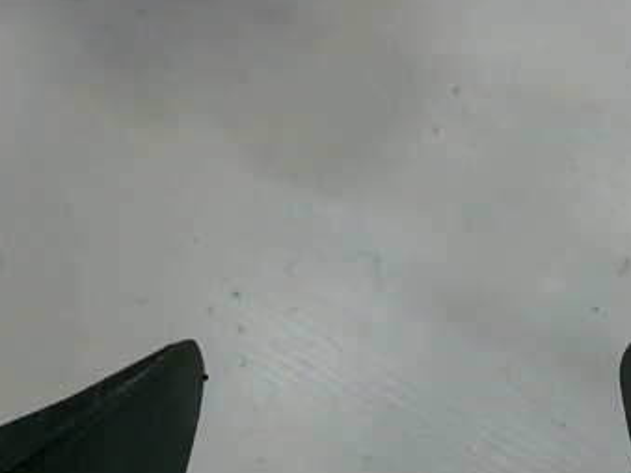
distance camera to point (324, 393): 32 centimeters
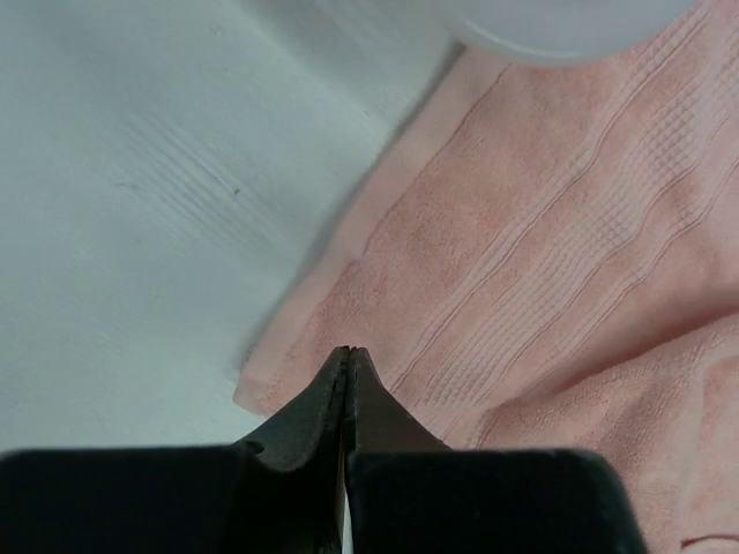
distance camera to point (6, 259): 19 centimeters
